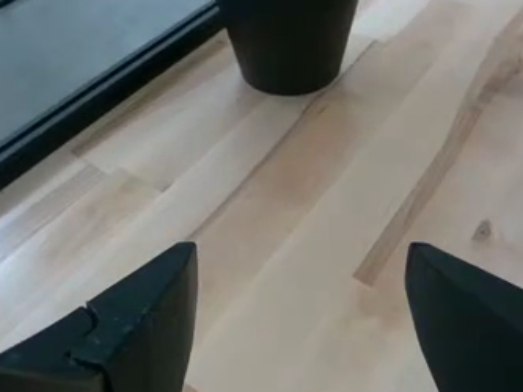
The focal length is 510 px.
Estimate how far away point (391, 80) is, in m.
0.396
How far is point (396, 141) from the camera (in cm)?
34.9
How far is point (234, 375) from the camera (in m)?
0.245
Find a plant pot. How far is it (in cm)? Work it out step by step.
Position in the image: (289, 19)
Endpoints: (217, 3), (355, 7)
Apparent size = sqrt((355 - 217)^2 + (7 - 3)^2) = 138 px
True size ≈ 9.4 cm
Depth = focal length * true size / apparent size = 510 * 9.4 / 138 = 34.7 cm
